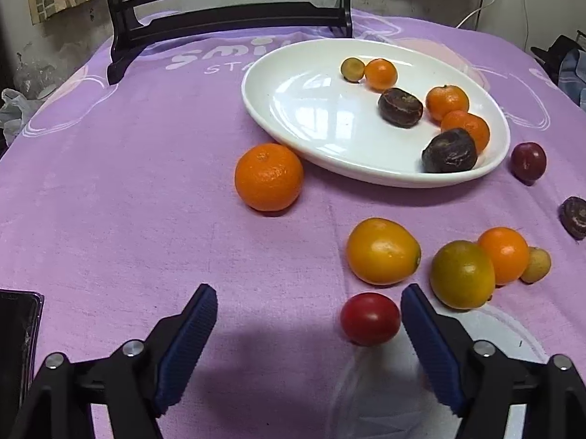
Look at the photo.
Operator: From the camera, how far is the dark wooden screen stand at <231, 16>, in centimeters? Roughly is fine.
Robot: 36 cm
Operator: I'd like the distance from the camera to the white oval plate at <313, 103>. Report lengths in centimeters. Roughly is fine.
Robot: 27 cm
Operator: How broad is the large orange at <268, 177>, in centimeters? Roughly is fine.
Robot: 4 cm
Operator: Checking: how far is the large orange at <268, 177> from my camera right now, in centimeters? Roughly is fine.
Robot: 18 cm
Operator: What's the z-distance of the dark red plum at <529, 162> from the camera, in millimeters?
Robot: 215 mm
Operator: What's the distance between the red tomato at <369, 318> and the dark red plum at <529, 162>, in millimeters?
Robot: 214 mm
